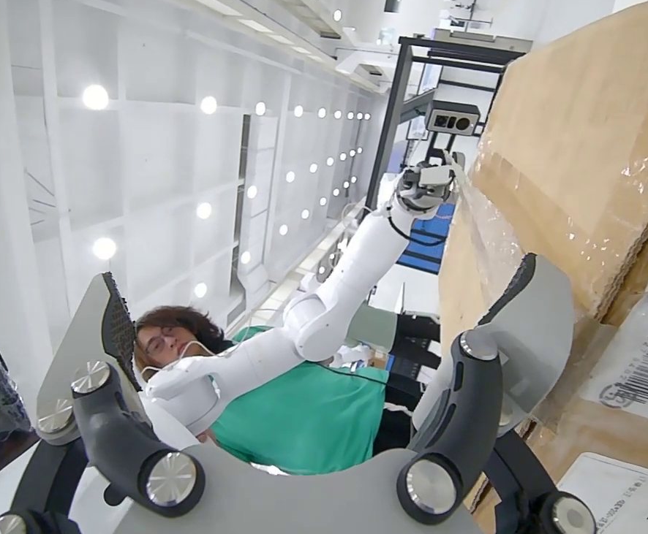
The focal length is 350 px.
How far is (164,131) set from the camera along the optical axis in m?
3.895

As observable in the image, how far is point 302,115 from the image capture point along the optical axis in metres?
6.321

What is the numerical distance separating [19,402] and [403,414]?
767 millimetres

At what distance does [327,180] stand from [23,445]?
6927 millimetres

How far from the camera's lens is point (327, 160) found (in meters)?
7.053

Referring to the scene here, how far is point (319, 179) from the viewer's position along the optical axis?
23.495ft

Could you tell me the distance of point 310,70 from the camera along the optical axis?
6.232 metres

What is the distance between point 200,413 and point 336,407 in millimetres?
356

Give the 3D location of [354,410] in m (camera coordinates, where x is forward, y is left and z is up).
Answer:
(0.882, -0.059, -0.357)

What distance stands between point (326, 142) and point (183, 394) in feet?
22.654

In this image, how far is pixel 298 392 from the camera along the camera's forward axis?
89.1cm

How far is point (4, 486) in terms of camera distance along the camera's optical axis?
37.8 centimetres

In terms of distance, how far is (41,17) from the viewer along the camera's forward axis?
96.14 inches

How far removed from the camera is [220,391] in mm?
658

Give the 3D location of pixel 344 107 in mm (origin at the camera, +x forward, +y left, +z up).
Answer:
(6888, -280, 3134)

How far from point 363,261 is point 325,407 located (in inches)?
18.19

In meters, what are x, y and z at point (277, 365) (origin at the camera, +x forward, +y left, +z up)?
(0.667, 0.099, -0.188)
